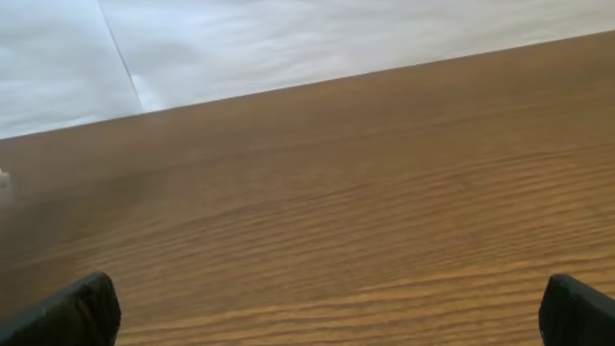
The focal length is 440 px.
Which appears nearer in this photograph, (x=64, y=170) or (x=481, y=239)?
(x=481, y=239)

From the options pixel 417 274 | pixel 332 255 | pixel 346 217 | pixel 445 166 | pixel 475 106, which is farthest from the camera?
pixel 475 106

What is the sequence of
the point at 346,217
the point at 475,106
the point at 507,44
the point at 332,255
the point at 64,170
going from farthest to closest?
the point at 507,44
the point at 64,170
the point at 475,106
the point at 346,217
the point at 332,255

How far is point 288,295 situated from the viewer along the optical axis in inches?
12.85

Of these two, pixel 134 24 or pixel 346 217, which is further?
pixel 134 24

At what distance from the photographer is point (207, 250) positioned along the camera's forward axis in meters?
0.382

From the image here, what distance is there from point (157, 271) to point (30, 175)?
29.2 cm

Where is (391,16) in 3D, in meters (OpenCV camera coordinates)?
(0.115, -0.213, 0.586)

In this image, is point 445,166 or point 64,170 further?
point 64,170

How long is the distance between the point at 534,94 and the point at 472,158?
15.5 centimetres

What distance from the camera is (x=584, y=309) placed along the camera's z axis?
7.9 centimetres

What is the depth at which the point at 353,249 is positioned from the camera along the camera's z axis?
352mm

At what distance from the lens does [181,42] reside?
1.950 feet

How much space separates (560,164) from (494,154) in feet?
0.196

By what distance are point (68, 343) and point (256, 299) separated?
0.250m

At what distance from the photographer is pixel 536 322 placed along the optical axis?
0.889 ft

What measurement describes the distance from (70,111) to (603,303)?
703 mm

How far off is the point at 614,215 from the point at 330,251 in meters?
0.225

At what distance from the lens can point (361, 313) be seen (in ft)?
0.991

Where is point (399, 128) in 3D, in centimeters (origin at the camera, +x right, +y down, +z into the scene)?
(10.4, -5.0, 49.1)

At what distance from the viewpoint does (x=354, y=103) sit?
1.843ft

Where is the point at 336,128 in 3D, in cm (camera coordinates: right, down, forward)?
(3.5, -5.2, 51.5)

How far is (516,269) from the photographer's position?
307 mm
